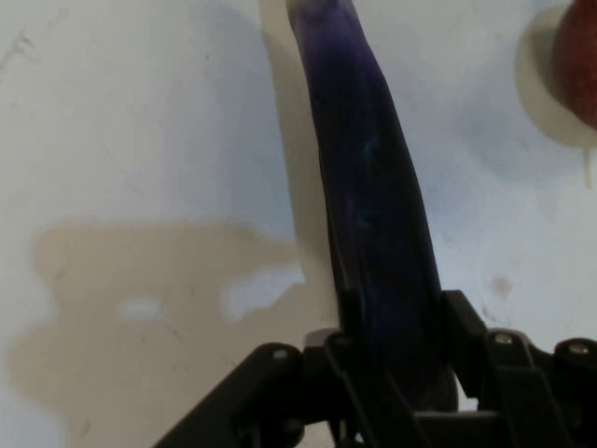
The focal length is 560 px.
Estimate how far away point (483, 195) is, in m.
0.26
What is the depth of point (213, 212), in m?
0.25
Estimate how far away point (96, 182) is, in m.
0.24
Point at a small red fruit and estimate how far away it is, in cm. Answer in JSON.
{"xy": [575, 44], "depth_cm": 23.5}
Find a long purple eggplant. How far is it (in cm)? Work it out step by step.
Pixel: (380, 238)
Edge pixels: (327, 213), (421, 195)
Size in pixels = sqrt((421 - 327)^2 + (213 - 195)^2) = 96 px
Physical size: about 3.0 cm
Distance = focal length * physical size / size in pixels = 560 * 3.0 / 96 = 17.5 cm
